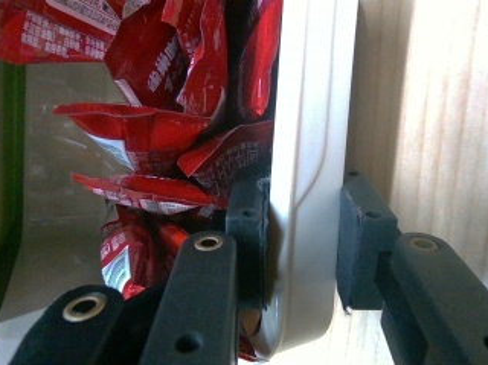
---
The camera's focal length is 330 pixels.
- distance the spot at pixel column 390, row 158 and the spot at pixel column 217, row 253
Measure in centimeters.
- approximately 8.5 cm
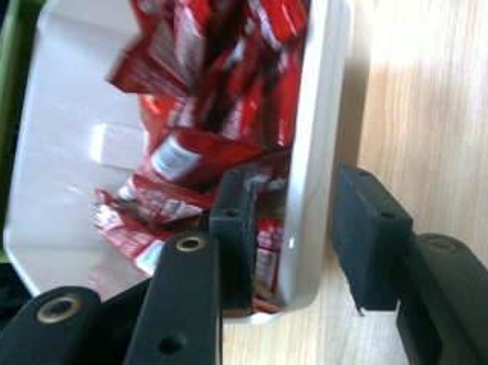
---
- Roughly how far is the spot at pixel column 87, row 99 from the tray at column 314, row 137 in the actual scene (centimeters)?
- approximately 15.7 cm
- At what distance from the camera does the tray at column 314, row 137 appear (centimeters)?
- approximately 10.8 cm
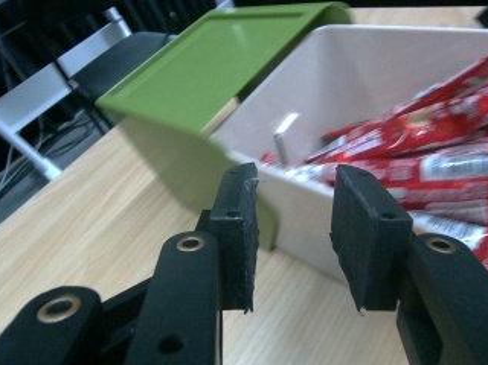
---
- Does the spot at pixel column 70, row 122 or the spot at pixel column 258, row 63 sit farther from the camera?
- the spot at pixel column 70, row 122
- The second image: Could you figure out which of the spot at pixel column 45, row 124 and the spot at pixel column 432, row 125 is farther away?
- the spot at pixel column 45, row 124
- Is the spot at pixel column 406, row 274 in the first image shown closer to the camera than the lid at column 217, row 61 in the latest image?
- yes
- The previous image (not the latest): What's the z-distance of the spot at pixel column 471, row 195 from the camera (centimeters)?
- approximately 11.5 cm
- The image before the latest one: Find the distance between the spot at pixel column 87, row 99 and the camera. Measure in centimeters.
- approximately 20.6 cm
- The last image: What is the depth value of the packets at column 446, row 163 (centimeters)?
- approximately 16.1 cm
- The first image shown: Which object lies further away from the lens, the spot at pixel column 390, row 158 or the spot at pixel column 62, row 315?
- the spot at pixel column 390, row 158
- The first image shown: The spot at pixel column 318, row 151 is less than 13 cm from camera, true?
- yes
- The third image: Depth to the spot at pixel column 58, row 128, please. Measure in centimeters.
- approximately 195.9 cm
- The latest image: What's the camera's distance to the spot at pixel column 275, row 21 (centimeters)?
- approximately 24.1 cm
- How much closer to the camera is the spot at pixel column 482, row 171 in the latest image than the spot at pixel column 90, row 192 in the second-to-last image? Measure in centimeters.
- 6.0 cm
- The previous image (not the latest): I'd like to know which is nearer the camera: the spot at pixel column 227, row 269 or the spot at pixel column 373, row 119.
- the spot at pixel column 227, row 269
